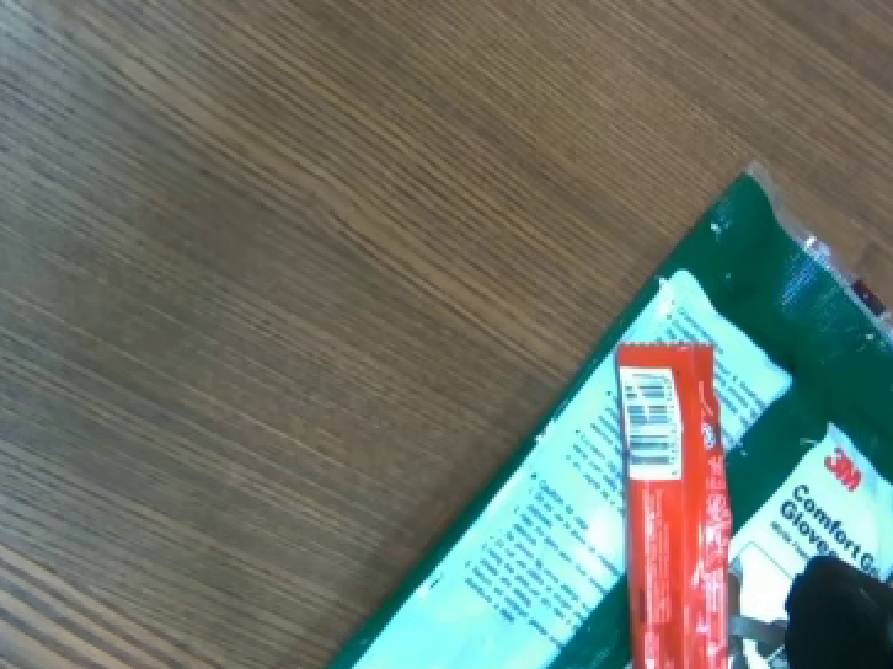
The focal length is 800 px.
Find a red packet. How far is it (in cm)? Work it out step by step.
Position in the image: (677, 490)
Edge pixels: (631, 552), (727, 548)
Size in the image = sqrt((727 - 631)^2 + (552 - 548)^2) = 96 px
True size: about 2.8 cm
Distance from the camera = focal length * true size / size in the image = 800 * 2.8 / 96 = 23.3 cm
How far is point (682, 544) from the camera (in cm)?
22.9
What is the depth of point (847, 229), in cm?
26.7
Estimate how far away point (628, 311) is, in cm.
24.9
